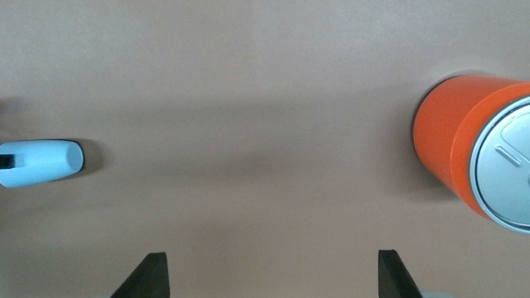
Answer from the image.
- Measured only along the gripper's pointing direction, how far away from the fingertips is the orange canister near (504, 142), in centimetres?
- 23.1cm.
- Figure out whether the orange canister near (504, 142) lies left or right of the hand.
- The answer is right.
